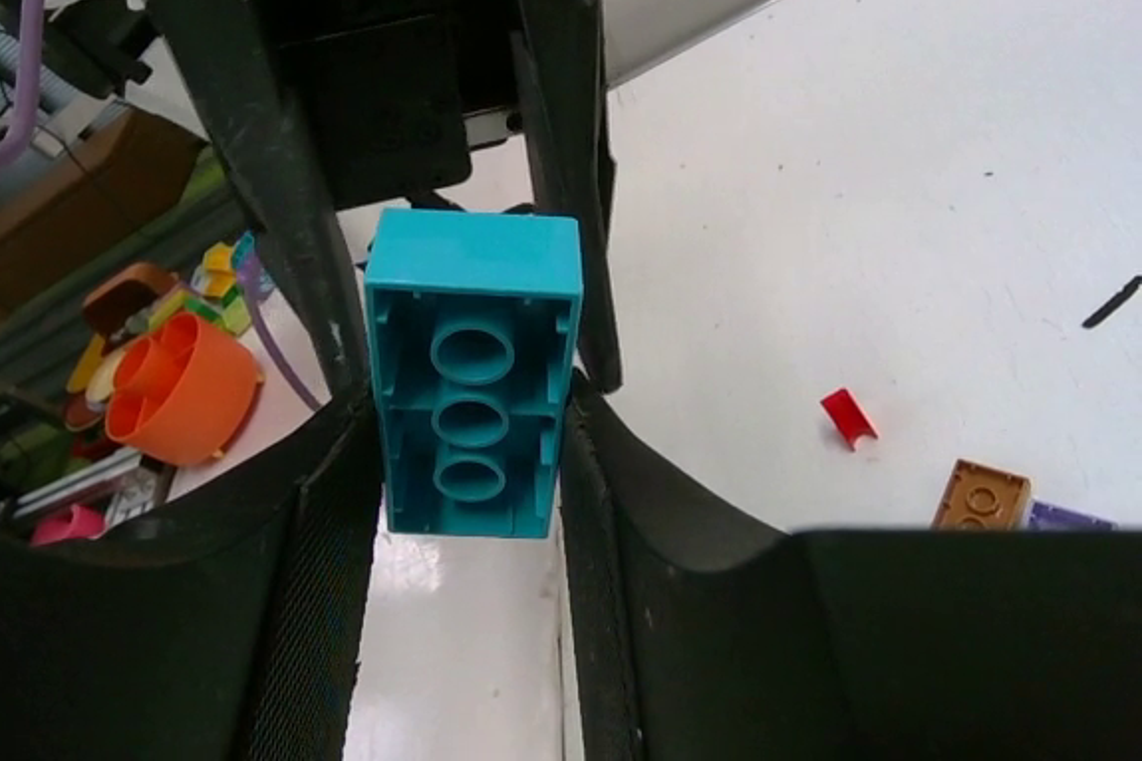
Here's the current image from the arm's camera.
width of the blue brick located at (473, 295) = 3 cm
the blue brick located at (473, 295) distance from viewpoint = 12 cm
the blue brick located at (473, 295) to the orange brick located at (986, 497) straight line = 36 cm
